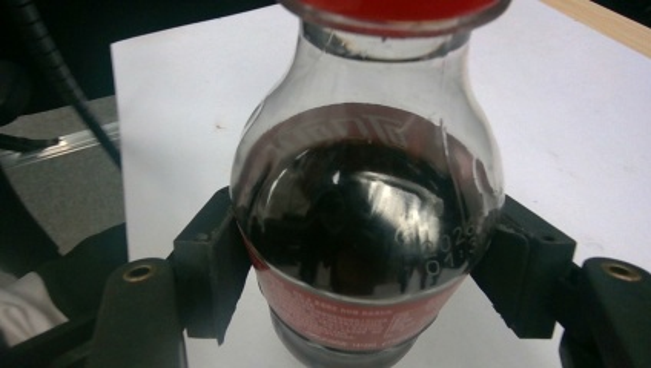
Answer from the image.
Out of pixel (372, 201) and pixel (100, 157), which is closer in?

pixel (372, 201)

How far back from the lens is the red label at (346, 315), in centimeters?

approximately 7.1 cm

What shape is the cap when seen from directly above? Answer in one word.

Round

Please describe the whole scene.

A clear bottle with a red cap and a red label is held between two black gripper jaws, and it is partly filled with a dark liquid. Behind and beneath it is a white surface. Dark objects and a cable can be seen at the left side.

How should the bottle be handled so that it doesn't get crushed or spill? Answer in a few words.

Grip gently and keep it upright.

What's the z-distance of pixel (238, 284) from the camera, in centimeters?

approximately 8.7 cm

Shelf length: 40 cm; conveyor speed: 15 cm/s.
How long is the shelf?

The shelf is 40 cm long.

